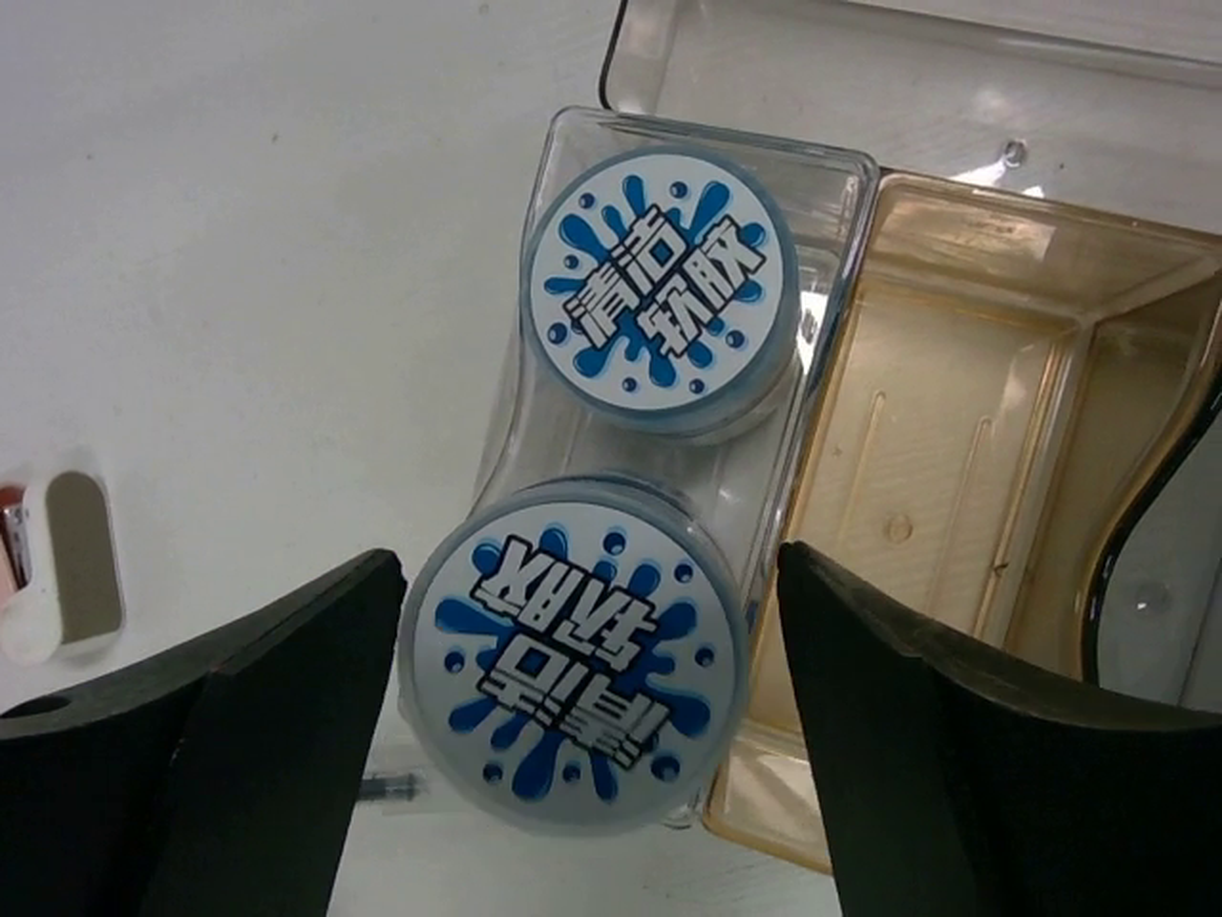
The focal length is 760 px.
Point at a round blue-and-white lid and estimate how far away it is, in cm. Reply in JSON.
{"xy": [659, 285], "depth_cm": 16.9}
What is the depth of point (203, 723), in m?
0.078
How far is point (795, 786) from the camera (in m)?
0.191
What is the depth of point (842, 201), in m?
0.169
